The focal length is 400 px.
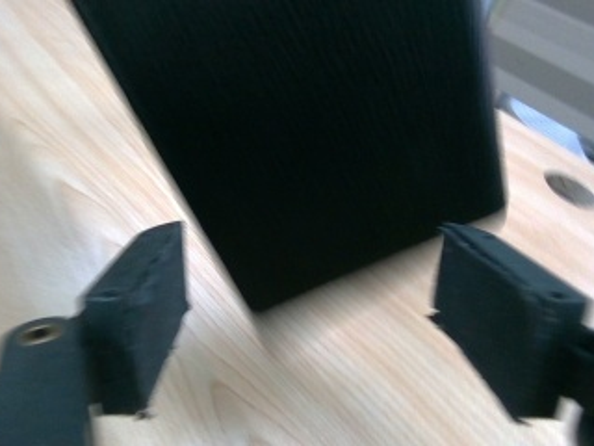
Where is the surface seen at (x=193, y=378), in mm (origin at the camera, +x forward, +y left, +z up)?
(177, 46, -69)

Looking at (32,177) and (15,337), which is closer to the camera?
(15,337)

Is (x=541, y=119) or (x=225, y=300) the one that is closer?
(x=225, y=300)

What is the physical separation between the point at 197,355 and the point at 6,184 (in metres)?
0.154

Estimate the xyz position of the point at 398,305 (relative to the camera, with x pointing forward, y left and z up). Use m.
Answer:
(0.238, -0.058, -0.048)

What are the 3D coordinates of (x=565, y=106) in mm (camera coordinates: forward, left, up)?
(1179, -759, 329)

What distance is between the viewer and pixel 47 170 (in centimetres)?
24.1

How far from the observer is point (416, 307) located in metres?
0.240

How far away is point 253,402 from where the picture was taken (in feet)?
0.579

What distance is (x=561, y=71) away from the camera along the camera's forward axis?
3.739 ft

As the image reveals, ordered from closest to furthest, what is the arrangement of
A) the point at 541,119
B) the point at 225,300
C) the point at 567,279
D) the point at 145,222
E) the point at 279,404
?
1. the point at 279,404
2. the point at 225,300
3. the point at 145,222
4. the point at 567,279
5. the point at 541,119

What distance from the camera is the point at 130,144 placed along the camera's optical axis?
27.9cm

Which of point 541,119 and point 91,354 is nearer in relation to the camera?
point 91,354

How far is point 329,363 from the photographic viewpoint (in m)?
0.200

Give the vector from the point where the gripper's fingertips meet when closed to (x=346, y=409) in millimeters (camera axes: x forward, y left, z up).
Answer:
(73, -20, -77)

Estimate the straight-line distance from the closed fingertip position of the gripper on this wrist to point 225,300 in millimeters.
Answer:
110

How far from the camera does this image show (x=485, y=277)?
3.21 inches

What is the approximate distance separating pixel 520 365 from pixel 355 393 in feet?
0.434

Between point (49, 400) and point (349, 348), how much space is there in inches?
6.88

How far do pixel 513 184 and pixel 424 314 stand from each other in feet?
0.647

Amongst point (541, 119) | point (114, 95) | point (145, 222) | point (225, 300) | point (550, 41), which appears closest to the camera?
point (225, 300)

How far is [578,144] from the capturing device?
1589 millimetres

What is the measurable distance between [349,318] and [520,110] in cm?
173.7

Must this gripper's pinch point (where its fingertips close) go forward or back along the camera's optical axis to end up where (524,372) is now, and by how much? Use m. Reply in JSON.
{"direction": "back", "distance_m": 0.040}

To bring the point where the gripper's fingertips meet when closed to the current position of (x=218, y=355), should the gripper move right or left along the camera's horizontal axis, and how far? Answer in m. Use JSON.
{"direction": "left", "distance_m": 0.040}

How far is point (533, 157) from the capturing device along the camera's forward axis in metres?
0.419

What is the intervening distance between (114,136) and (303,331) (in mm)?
191
